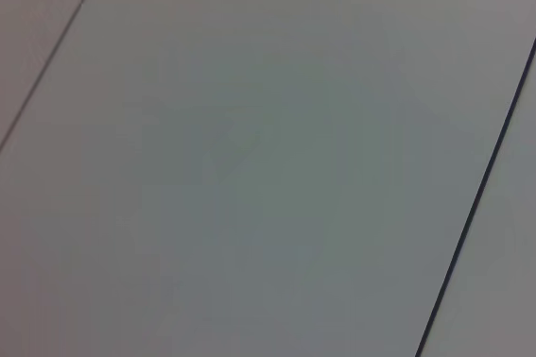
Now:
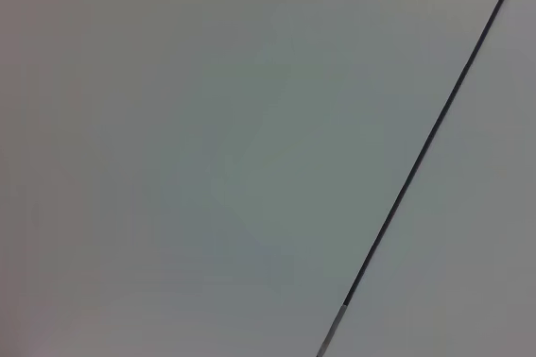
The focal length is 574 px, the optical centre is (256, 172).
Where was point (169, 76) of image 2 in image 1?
[203, 187]
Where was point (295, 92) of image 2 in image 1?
[325, 193]
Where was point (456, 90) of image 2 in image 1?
[484, 181]
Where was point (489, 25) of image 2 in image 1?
[509, 116]
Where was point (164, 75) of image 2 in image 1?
[198, 186]
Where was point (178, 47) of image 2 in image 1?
[210, 159]
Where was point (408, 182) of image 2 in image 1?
[448, 277]
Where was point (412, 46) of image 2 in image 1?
[436, 142]
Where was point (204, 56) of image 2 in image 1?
[236, 165]
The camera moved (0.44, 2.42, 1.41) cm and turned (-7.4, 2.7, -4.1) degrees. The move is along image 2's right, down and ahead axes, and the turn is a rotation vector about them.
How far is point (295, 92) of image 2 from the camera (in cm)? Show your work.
Match in image 1: (325, 193)
Lens distortion: small
With the camera's turn undone = (325, 193) rotated by (7.4, -2.7, 4.1) degrees = (299, 123)
Disparity in y = 123 − 92 = 31 px
Pixels from centre = 123 − 172 = -49 px
Depth = (focal length × move down − pixels from centre × move ahead) ÷ disparity = (574 × 2.42 − (-49) × 1.41) ÷ 31 = (1389.08 − (-69.09)) ÷ 31 = 1458.17 ÷ 31 = 47.0 cm
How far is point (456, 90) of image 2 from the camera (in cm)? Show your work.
Match in image 1: (484, 181)
Lens distortion: small
With the camera's turn undone = (484, 181) rotated by (7.4, -2.7, 4.1) degrees = (456, 122)
Disparity in y = 122 − 90 = 32 px
Pixels from centre = 122 − 172 = -50 px
Depth = (focal length × move down − pixels from centre × move ahead) ÷ disparity = (574 × 2.42 − (-50) × 1.41) ÷ 32 = (1389.08 − (-70.5)) ÷ 32 = 1459.58 ÷ 32 = 45.6 cm
